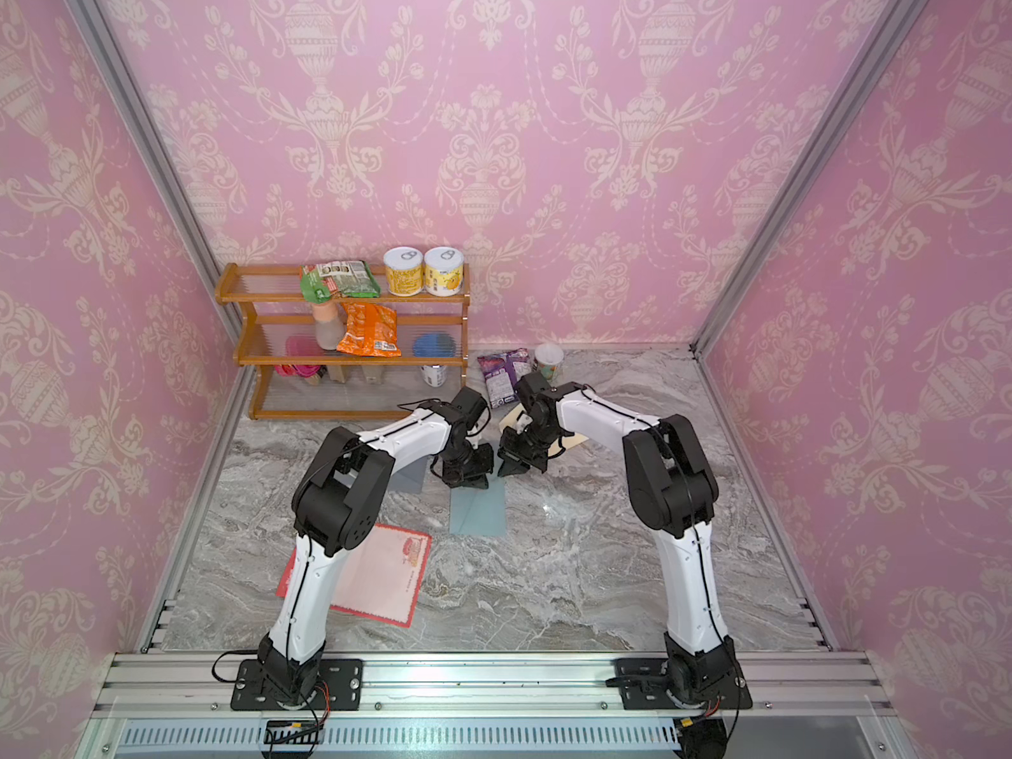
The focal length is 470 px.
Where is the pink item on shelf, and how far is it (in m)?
(295, 346), 1.050 m
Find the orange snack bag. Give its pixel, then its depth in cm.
(371, 330), 100.2 cm
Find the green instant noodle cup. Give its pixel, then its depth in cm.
(548, 356), 111.6 cm
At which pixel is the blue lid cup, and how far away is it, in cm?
(434, 343), 108.5 cm
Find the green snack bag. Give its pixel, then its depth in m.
(321, 283), 0.883 m
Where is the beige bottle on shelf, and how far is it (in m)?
(328, 317), 0.955 m
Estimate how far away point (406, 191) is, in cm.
93.5
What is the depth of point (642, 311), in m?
1.181
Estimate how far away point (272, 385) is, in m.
1.157
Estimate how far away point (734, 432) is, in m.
1.119
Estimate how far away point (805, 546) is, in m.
0.910
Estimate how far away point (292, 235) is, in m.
1.013
